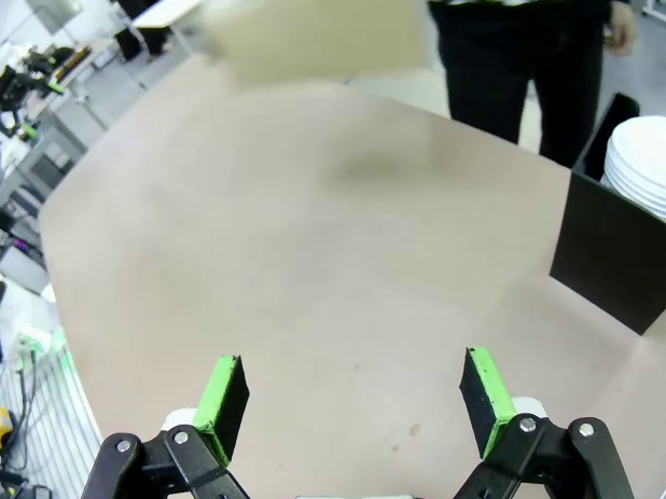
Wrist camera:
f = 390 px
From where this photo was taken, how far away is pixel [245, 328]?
412 mm
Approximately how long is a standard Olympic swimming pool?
A standard Olympic swimming pool is 50 metres long.
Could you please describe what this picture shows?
Two black gripper fingers with green edges are above a pale tabletop, with a black container holding stacked white items on the right, a blurred tan object at the top and a person in dark trousers standing beyond the table.
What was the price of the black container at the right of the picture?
The photo cannot tell.
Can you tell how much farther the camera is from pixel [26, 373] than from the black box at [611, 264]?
428 mm
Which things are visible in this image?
Gripper fingers, a tabletop, a black container, stacked white items, a blurred tan object, a person, and cables.
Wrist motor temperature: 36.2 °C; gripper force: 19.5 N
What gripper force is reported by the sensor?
19.5 N
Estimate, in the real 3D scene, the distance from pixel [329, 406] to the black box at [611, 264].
267 mm
